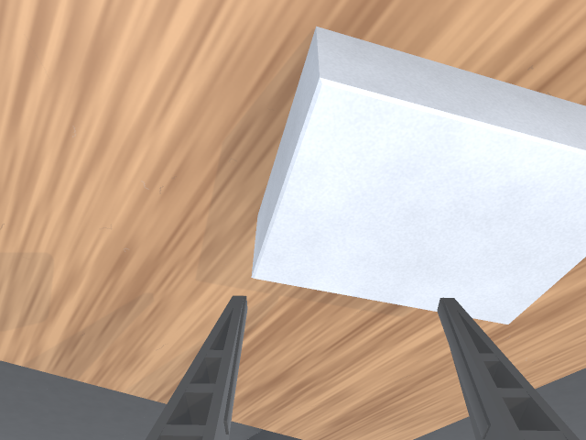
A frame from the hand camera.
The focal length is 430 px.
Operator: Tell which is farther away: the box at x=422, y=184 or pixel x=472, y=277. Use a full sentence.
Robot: In terms of distance to the camera, between the box at x=422, y=184 and pixel x=472, y=277 the larger belongs to pixel x=472, y=277.
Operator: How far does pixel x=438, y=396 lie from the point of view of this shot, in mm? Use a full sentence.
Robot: Pixel x=438, y=396 sits 249 mm from the camera.
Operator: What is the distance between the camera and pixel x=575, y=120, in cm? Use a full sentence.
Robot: From the lens, pixel x=575, y=120 is about 10.9 cm away.
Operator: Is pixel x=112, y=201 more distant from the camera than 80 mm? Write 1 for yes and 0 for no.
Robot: 1
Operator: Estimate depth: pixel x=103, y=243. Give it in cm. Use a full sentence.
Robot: Pixel x=103, y=243 is at a depth of 16.2 cm.
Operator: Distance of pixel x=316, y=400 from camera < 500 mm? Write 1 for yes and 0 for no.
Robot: 1
